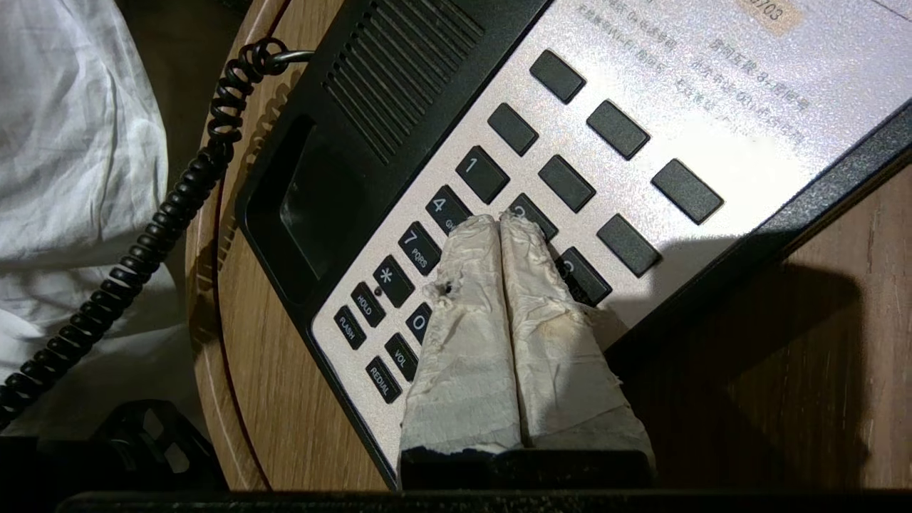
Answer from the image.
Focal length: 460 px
the keypad @ <486, 179> physical width - 10 millimeters.
the black phone handset @ <258, 63>–the keypad @ <486, 179> distance - 172 millimeters.
camera depth of the keypad @ <486, 179> - 133 millimeters.
